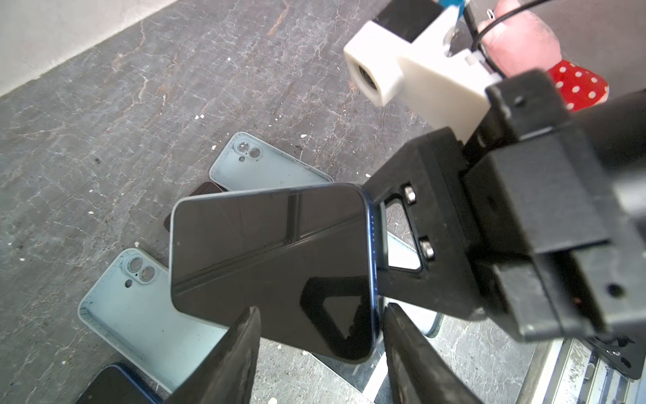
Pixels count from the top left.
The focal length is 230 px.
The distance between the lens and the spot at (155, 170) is 29 cm.
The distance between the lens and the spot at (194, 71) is 35 cm.
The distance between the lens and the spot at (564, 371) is 25 cm.
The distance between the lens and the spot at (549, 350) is 25 cm.
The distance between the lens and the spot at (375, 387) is 22 cm.
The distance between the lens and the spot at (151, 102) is 32 cm.
